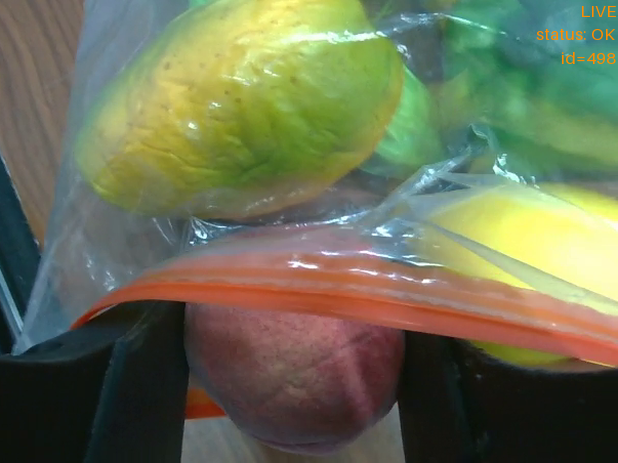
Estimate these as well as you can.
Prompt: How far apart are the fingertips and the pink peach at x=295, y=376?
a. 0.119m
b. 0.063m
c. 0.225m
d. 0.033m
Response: b.

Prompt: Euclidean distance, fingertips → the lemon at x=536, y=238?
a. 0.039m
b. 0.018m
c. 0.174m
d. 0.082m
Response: d.

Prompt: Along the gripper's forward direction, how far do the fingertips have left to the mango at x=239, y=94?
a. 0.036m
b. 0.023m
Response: b.

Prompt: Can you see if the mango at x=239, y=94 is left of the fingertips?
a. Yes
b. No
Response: a.

